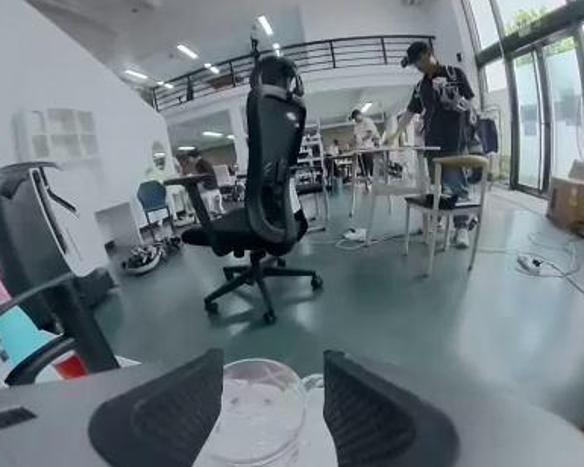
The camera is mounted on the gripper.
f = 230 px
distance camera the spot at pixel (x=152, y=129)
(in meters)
3.69 m
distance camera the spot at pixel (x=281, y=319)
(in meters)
1.12 m
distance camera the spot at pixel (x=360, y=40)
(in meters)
4.81 m
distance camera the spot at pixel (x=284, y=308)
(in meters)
1.21 m
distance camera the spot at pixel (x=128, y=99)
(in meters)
3.06 m
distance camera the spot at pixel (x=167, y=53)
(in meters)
5.28 m
